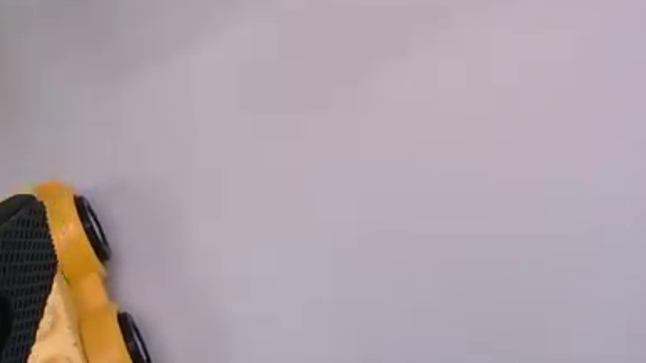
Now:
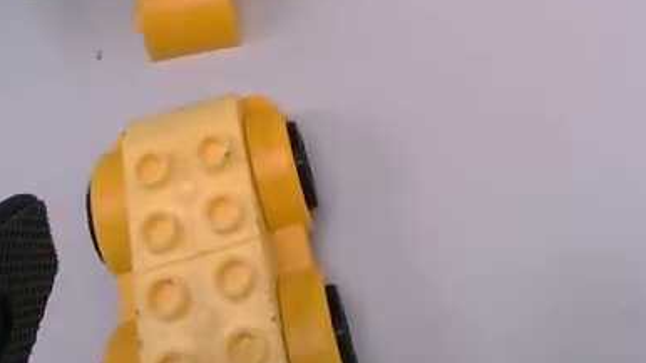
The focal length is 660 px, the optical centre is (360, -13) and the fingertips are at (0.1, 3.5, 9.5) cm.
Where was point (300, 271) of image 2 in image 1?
[97, 308]
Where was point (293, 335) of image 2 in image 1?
[94, 354]
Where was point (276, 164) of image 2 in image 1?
[68, 233]
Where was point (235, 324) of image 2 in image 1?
[45, 354]
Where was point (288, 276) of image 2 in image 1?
[88, 313]
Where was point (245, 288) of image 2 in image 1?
[50, 328]
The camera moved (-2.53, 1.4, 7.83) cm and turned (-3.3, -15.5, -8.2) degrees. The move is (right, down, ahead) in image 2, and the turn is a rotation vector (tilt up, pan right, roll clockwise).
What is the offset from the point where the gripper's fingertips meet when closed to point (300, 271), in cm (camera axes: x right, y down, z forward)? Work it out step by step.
Same point in image 1: (97, 308)
Lens distortion: small
Without the rotation = (97, 308) rotated by (3.3, 15.5, 8.2) degrees = (256, 217)
Disparity in y = 217 − 271 = -54 px
Pixels from centre = 217 − (-13) = 230 px
Depth = (focal length × move down − pixels from centre × move ahead) / disparity = (660 × 1.4 − 230 × 7.83) / (-54) = (924 − 1800.9) / (-54) = -876.9 / (-54) = 16.2 cm
Right of the camera = (x − centre x) × depth / focal length = (300 − 360) × 16.2 / 660 = -1.5 cm
Down from the camera = (y − centre y) × depth / focal length = (271 − (-13)) × 16.2 / 660 = 7.0 cm
From the fingertips = (right, down, depth) − fingertips = (-1.5, 7.0, 16.2) − (0.1, 3.5, 9.5) = (-1.6, 3.5, 6.7) cm
Between the fingers? no
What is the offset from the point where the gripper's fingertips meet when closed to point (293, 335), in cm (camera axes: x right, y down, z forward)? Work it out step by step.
Same point in image 1: (94, 354)
Lens distortion: small
Without the rotation = (94, 354) rotated by (3.3, 15.5, 8.2) degrees = (248, 256)
Disparity in y = 256 − 335 = -79 px
Pixels from centre = 256 − (-13) = 269 px
Depth = (focal length × move down − pixels from centre × move ahead) / disparity = (660 × 1.4 − 269 × 7.83) / (-79) = (924 − 2106.27) / (-79) = -1182.27 / (-79) = 15.0 cm
Right of the camera = (x − centre x) × depth / focal length = (293 − 360) × 15.0 / 660 = -1.5 cm
Down from the camera = (y − centre y) × depth / focal length = (335 − (-13)) × 15.0 / 660 = 7.9 cm
From the fingertips = (right, down, depth) − fingertips = (-1.5, 7.9, 15.0) − (0.1, 3.5, 9.5) = (-1.6, 4.4, 5.5) cm
Between the fingers? no
